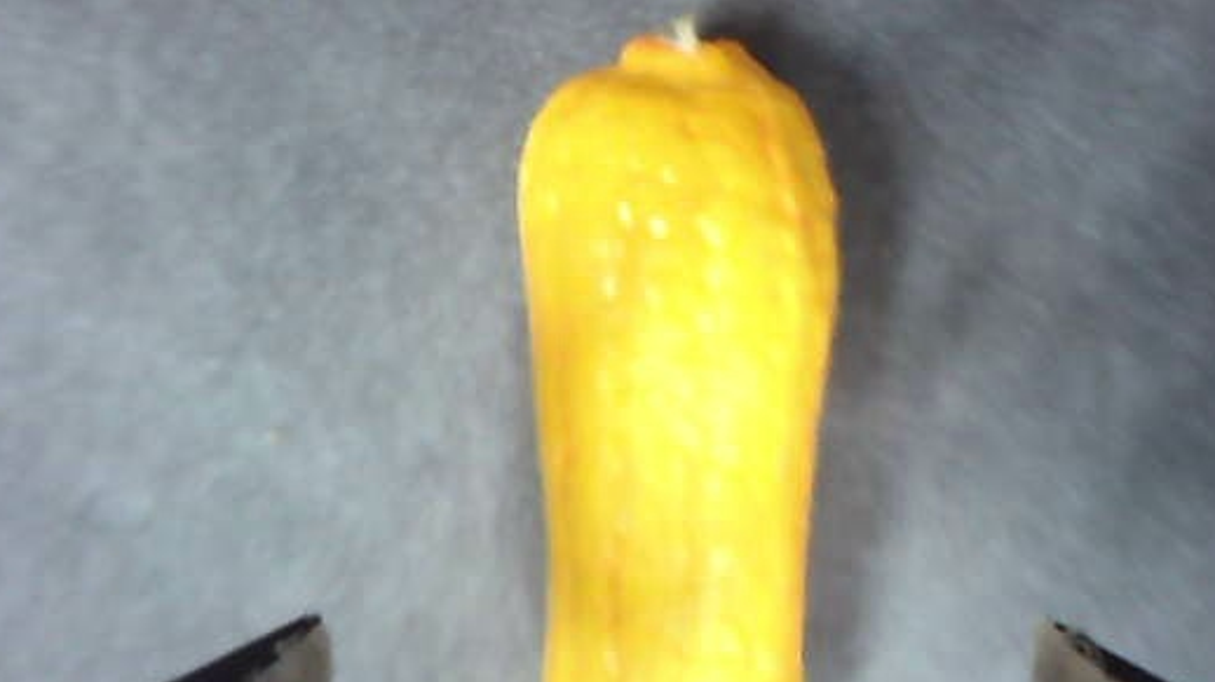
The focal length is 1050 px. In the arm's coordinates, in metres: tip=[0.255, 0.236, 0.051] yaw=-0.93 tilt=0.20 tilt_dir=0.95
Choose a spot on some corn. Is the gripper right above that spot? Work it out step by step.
Corn: pixel (679, 472)
Where the gripper would land: (701, 638)
Gap right in the image ≈ -0.003 m
Gap up in the image ≈ 0.022 m
Image right, in the arm's axes = (cos(yaw), sin(yaw)) = (cos(-0.93), sin(-0.93)) = (0.598, -0.802)
Image up, in the arm's axes = (-sin(yaw), cos(yaw)) = (0.802, 0.598)
Move = gap right × image right + gap up × image up = -0.003 × (0.598, -0.802) + 0.022 × (0.802, 0.598) = (0.016, 0.016) m
New position = tip + move = (0.255, 0.236) + (0.016, 0.016) = (0.271, 0.252) m
Distance to move = √(0.016² + 0.016²) = 0.023 m
Lined up (within 0.02 m)? 0.023 ≥ 0.02, so no
